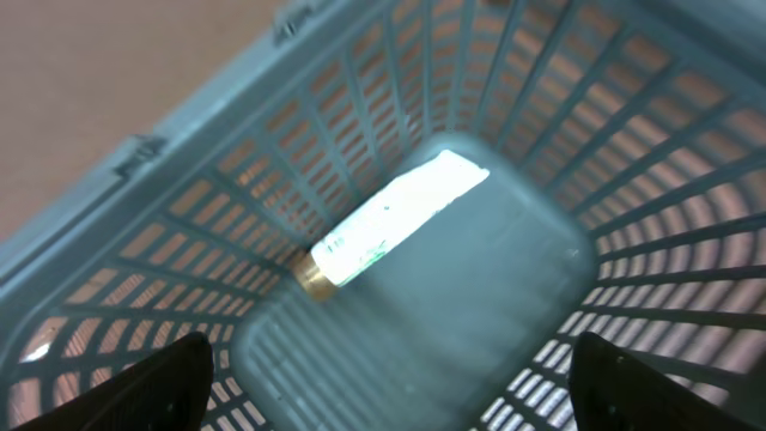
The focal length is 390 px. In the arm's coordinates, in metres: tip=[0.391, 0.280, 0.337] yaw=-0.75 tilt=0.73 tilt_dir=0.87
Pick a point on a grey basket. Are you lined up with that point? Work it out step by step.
Grey basket: at (615, 107)
Going straight down, the gripper lands at: (395, 333)
Offset right in the picture ≈ 0.156 m
Offset up in the picture ≈ 0.155 m
Picture right, in the arm's axes = (cos(yaw), sin(yaw)) = (cos(-0.75), sin(-0.75)) = (0.732, -0.682)
Picture up, in the arm's axes = (-sin(yaw), cos(yaw)) = (0.682, 0.732)
Move = offset right × picture right + offset up × picture up = 0.156 × (0.732, -0.682) + 0.155 × (0.682, 0.732) = (0.220, 0.007) m
Target = tip + move = (0.391, 0.280) + (0.220, 0.007) = (0.611, 0.287) m
Distance to move = √(0.220² + 0.007²) = 0.220 m
Lined up (within 0.02 m)? 0.220 ≥ 0.02, so no
